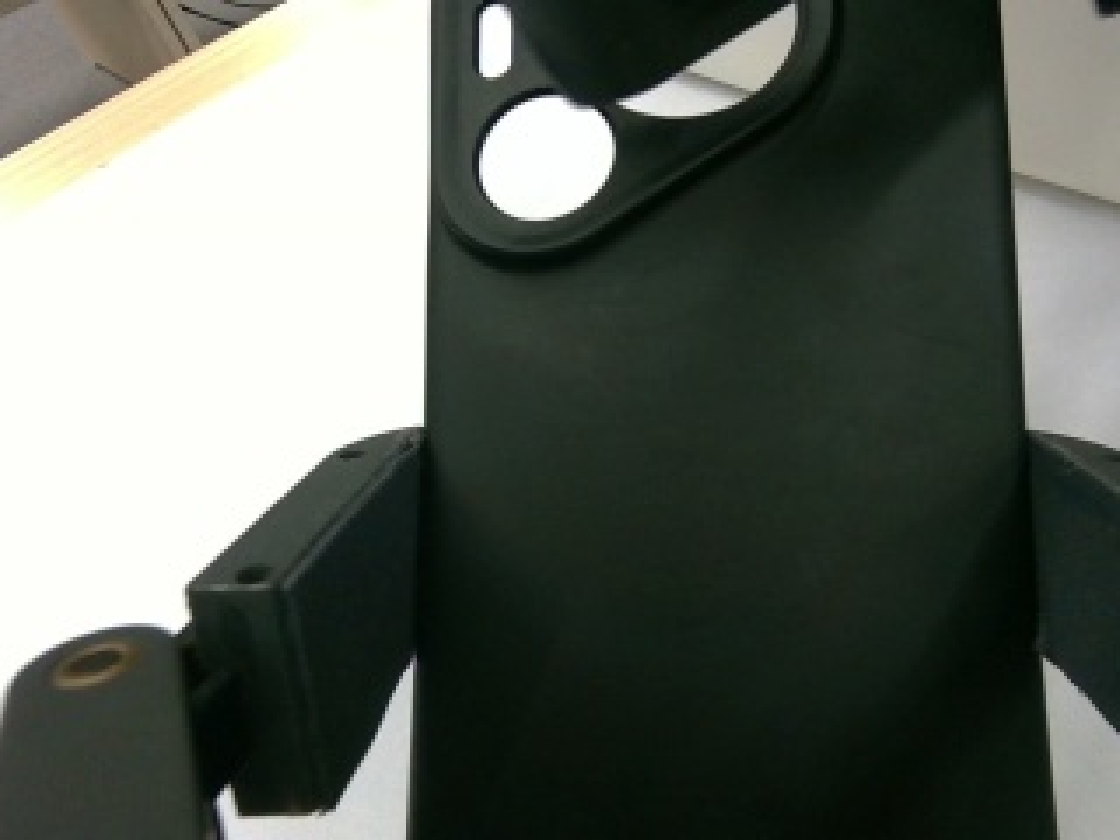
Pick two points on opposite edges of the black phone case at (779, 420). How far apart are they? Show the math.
Real size ~ 6.8 cm
Edge pixels: (428, 420), (1023, 420)
Apparent size = 1023 - 428 = 595 px
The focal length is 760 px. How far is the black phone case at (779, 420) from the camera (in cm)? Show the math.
Depth = focal length * real size / apparent size = 760 * 6.8 / 595 = 8.7 cm
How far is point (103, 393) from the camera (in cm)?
24.0
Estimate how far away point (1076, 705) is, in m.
0.167
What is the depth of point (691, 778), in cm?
8.5
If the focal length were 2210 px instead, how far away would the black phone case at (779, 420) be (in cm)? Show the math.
Depth = focal length * real size / apparent size = 2210 * 6.8 / 595 = 25.3 cm
